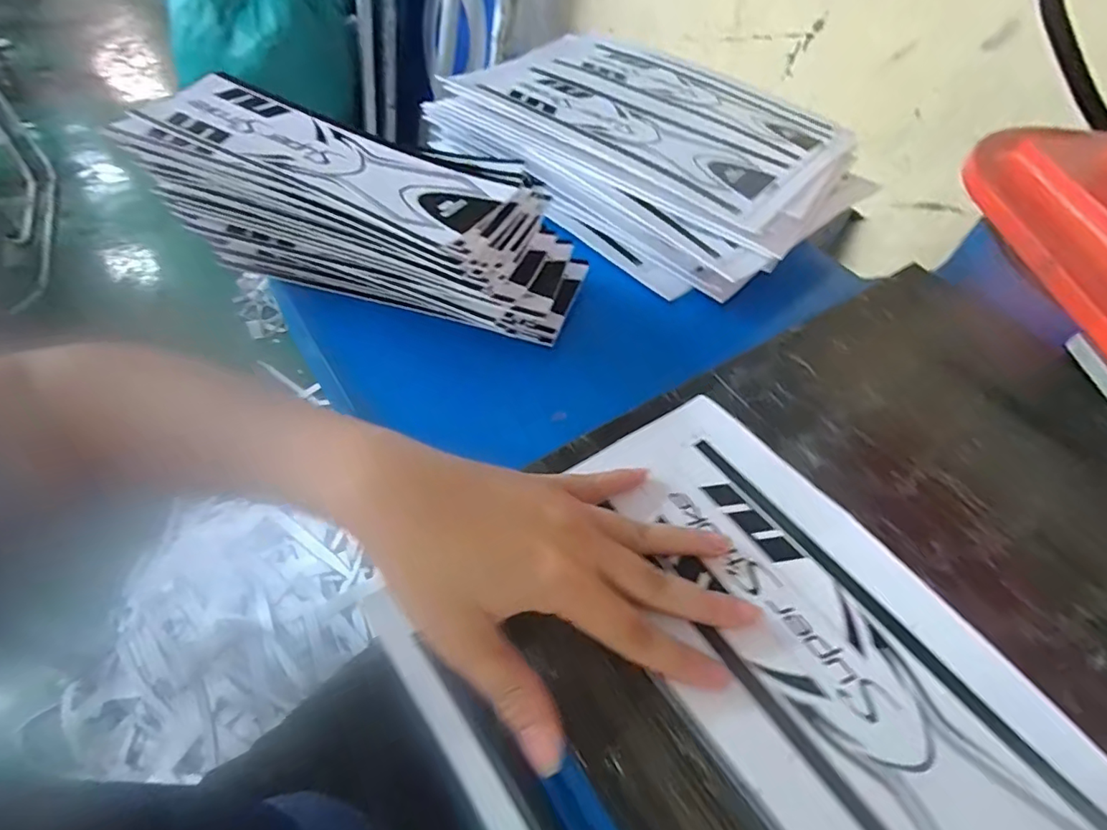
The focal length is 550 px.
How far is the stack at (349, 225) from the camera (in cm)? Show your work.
Edge pixels: (107, 129), (584, 280)
True size: about 35.5 cm
Size in the image = sqrt((584 - 107)^2 + (280 - 129)^2) = 500 px
Distance from the camera = focal length * true size / size in the image = 550 * 35.5 / 500 = 39.0 cm
